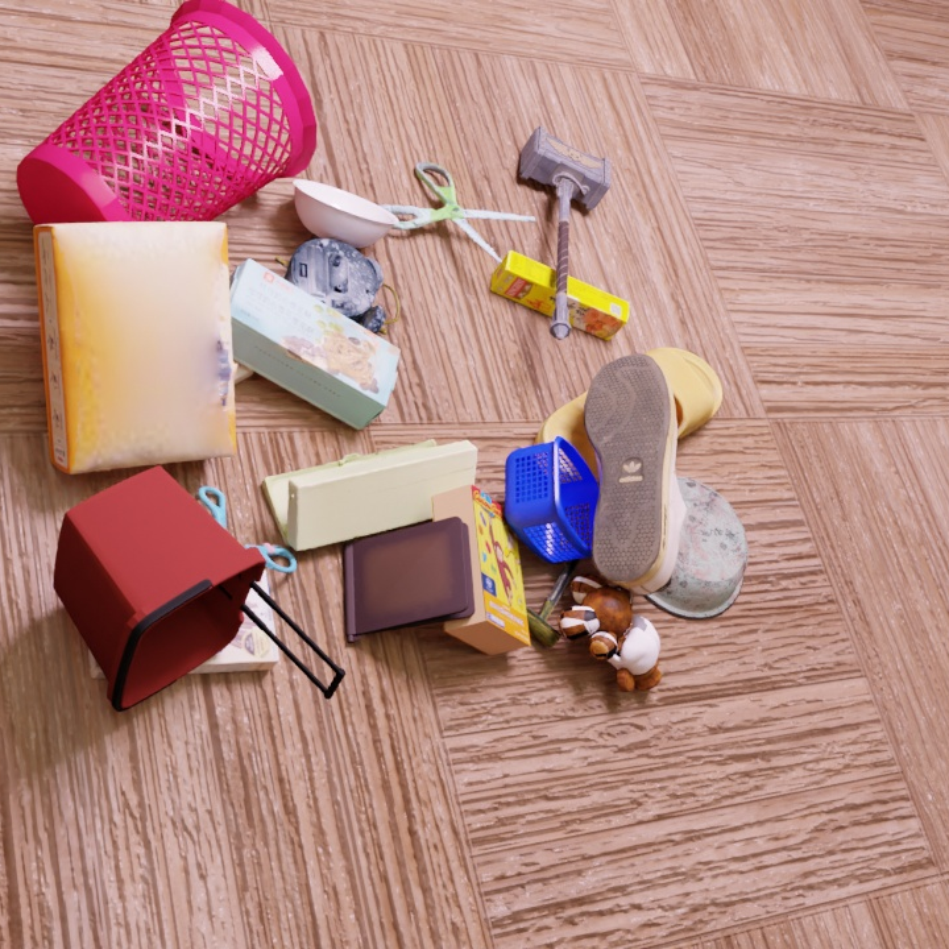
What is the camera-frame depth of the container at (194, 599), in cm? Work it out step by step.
Edge pixels: (166, 470), (326, 696)
Real span across the view ≈ 20.1 cm
Span in pixels = √((326 - 166)² + (696 - 470)²) = 277 px
Focal length ≈ 1210 px
Distance = focal length · real span / span in pixels = 1210 · 20.1 / 277 = 87.8 cm
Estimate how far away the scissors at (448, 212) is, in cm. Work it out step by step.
Edge pixels: (390, 204), (497, 263)
Real span across the view ≈ 12.9 cm
Span in pixels = √((497 - 390)² + (263 - 204)²) = 122 px
Distance = focal length · real span / span in pixels = 1210 · 12.9 / 122 = 127.9 cm
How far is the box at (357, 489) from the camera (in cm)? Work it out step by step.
Edge pixels: (274, 517), (476, 466)
Real span across the view ≈ 18.7 cm
Span in pixels = √((476 - 274)² + (517 - 466)²) = 208 px
Distance = focal length · real span / span in pixels = 1210 · 18.7 / 208 = 108.8 cm
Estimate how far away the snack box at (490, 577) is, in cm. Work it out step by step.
Edge pixels: (470, 485), (489, 654)
Real span across the view ≈ 15.0 cm
Span in pixels = √((489 - 470)² + (654 - 485)²) = 170 px
Distance = focal length · real span / span in pixels = 1210 · 15.0 / 170 = 106.8 cm
